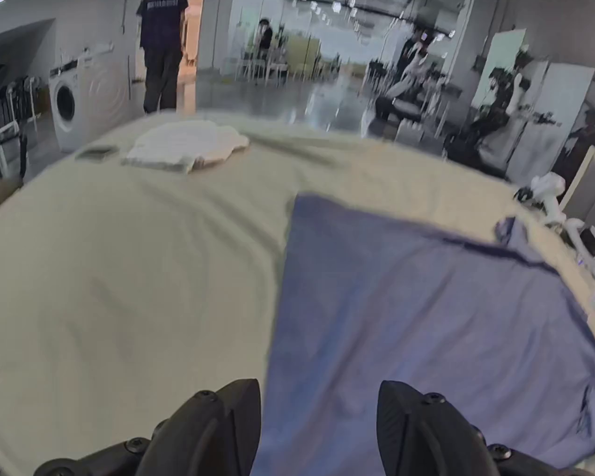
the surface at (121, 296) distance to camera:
28cm.
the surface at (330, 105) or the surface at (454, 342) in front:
The surface at (454, 342).
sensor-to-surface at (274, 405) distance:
21cm.
